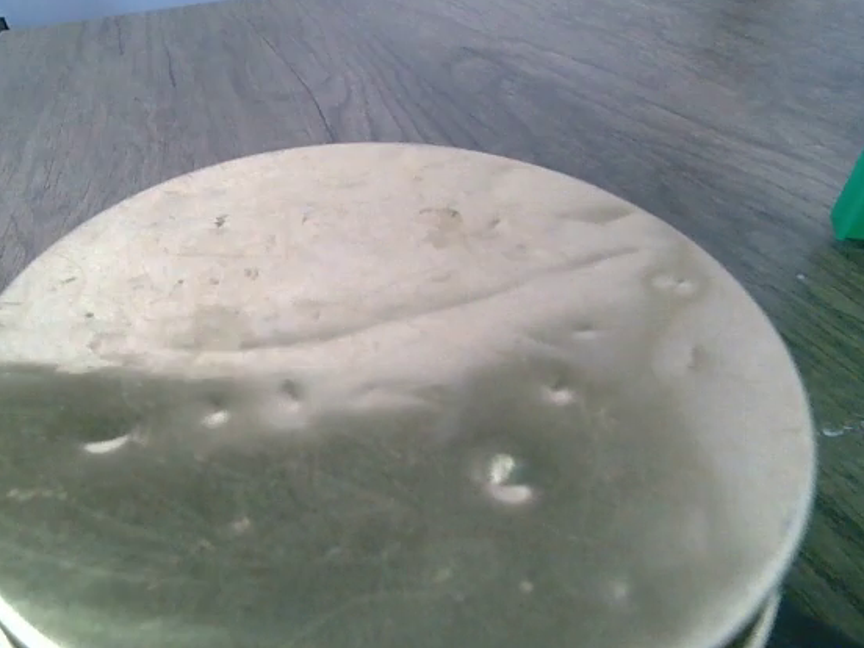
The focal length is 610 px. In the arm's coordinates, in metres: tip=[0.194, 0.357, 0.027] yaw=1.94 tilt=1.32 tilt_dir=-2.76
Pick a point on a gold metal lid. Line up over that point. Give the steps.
Gold metal lid: pixel (354, 431)
Where the gripper would land: (376, 561)
Gap right in the picture ≈ -0.001 m
Gap up in the picture ≈ -0.014 m, ignoring height (the point only appears above the landing spot because of the viewpoint)
Picture right, in the arm's axes = (cos(yaw), sin(yaw)) = (cos(1.94), sin(1.94)) = (-0.361, 0.933)
Picture up, in the arm's axes = (-sin(yaw), cos(yaw)) = (-0.933, -0.361)
Move = gap right * picture right + gap up * picture up = -0.001 * (-0.361, 0.933) + (-0.014) * (-0.933, -0.361) = (0.013, 0.004) m
New position = tip + move = (0.194, 0.357) + (0.013, 0.004) = (0.207, 0.361) m
Length of the move = sqrt(0.013^2 + 0.004^2) = 0.014 m
Lined up already (within 0.02 m)? 0.014 < 0.02, so yes
